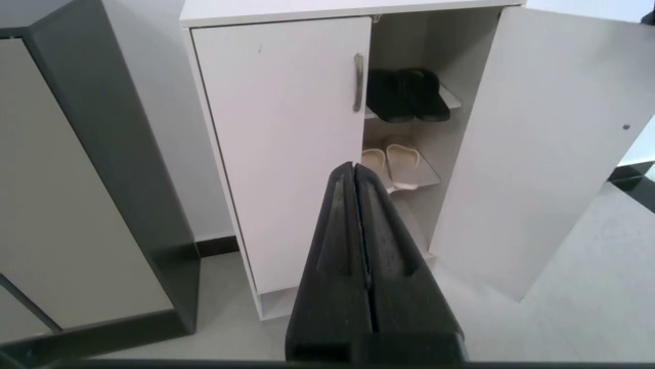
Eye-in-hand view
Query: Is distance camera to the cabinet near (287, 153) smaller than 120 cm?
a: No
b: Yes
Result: b
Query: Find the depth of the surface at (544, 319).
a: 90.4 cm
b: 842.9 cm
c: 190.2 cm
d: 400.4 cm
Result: a
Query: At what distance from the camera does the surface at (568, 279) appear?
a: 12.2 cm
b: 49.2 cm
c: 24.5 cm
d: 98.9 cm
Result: d
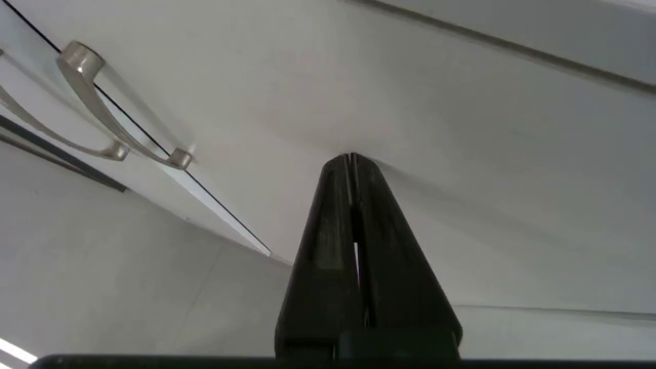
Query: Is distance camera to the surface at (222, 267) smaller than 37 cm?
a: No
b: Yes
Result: a
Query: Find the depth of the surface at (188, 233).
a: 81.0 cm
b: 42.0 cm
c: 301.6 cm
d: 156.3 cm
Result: a
